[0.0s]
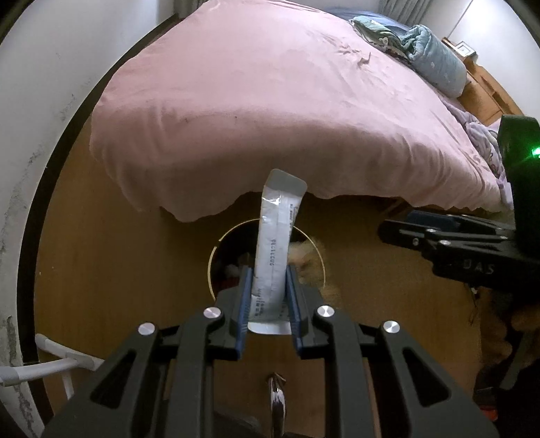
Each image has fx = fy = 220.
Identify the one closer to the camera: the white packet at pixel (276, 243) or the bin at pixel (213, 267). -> white packet
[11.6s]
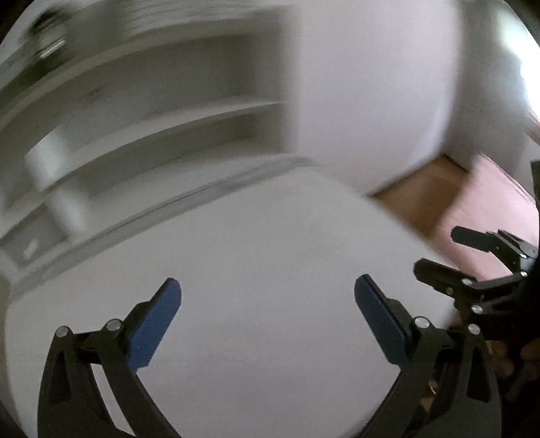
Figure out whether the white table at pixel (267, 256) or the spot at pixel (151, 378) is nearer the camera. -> spot at pixel (151, 378)
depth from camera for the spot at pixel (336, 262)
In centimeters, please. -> 25.8
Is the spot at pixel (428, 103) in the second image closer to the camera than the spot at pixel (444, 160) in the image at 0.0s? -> No
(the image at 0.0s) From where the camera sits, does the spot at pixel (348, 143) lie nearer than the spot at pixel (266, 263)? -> No
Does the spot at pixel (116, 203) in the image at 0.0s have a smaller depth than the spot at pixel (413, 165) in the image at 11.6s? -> Yes
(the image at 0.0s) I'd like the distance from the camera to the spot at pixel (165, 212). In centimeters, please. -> 65.7
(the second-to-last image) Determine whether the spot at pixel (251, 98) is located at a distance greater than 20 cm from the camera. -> Yes
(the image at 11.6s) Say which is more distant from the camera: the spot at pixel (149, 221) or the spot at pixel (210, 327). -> spot at pixel (149, 221)
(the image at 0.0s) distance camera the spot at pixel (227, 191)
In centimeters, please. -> 41.9
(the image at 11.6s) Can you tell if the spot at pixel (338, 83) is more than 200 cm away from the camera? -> No
